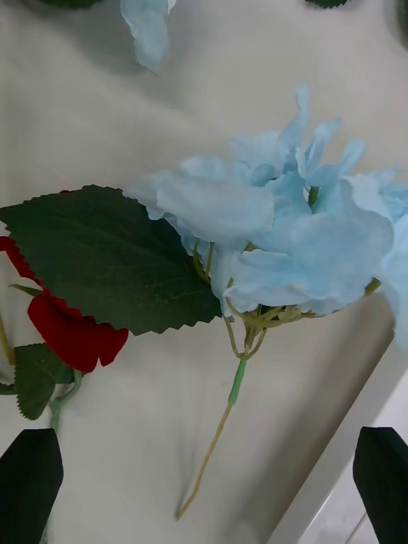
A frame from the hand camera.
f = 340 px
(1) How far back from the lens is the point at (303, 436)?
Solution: roughly 255mm
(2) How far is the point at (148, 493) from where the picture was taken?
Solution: roughly 251mm
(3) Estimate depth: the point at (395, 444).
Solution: roughly 86mm
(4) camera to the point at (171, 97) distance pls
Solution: roughly 194mm
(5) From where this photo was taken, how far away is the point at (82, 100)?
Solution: roughly 190mm
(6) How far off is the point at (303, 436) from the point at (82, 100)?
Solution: roughly 275mm
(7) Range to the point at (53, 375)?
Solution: roughly 197mm
